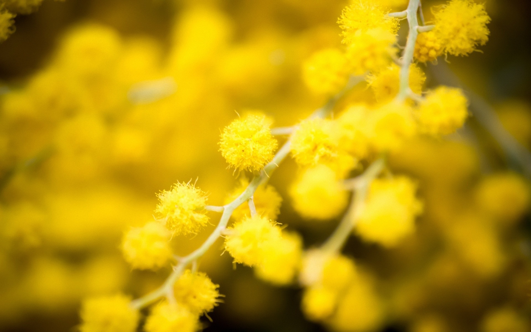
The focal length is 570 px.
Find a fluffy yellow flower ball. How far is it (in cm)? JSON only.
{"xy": [389, 211], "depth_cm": 5.7}
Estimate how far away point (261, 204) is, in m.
0.067
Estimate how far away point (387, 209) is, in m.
0.057
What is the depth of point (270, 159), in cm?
6.7
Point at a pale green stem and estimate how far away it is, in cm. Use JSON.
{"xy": [229, 211], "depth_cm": 6.4}
